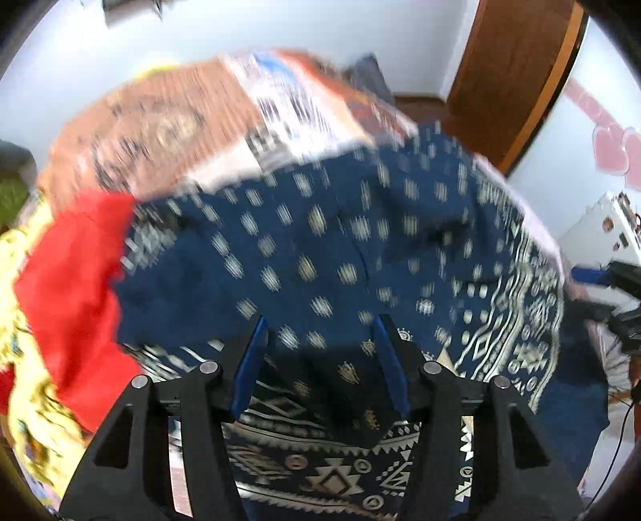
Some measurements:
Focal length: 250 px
From where the camera stands, is the bed cover at (168, 132) or point (247, 64) closer?
Answer:
The bed cover at (168, 132)
From where the camera stands, is point (437, 374) or point (432, 69) closer?
Answer:
Point (437, 374)
From where the camera stands, is point (125, 358) or point (350, 68) closer?
Answer:
Point (125, 358)
From where the camera stands, is point (190, 396) or point (419, 59) closer?
Answer:
Point (190, 396)
Distance from point (419, 59) to the bed cover at (168, 132)?
Answer:
Approx. 183.0cm
How far from point (125, 358) is point (432, 69)?
Answer:
Approx. 226.0cm
